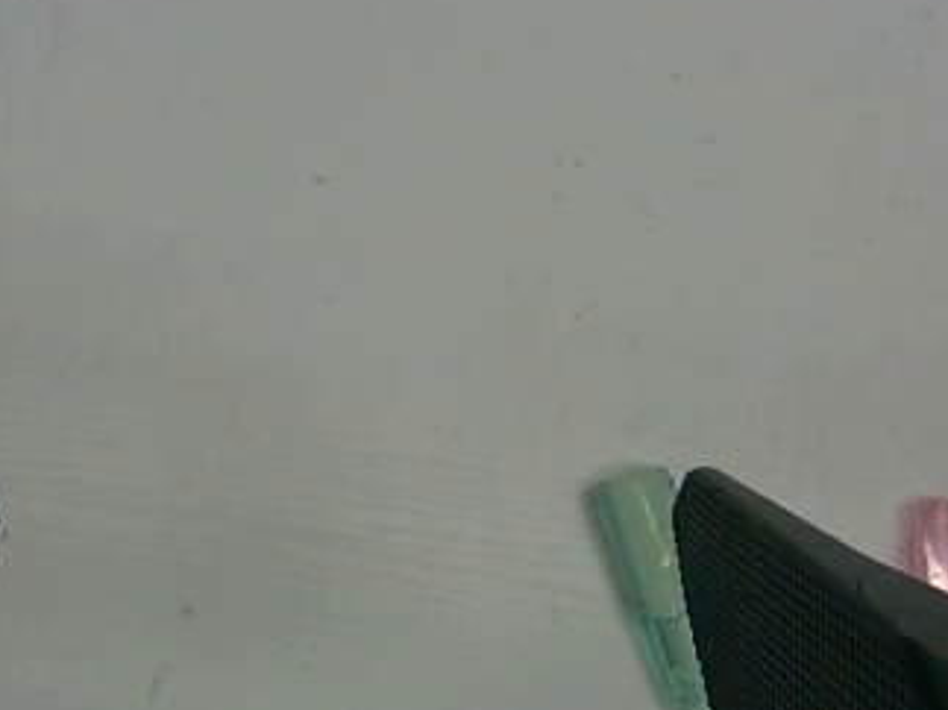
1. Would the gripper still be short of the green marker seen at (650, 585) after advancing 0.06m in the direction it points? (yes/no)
Yes.
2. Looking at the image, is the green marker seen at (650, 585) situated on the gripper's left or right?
Right!
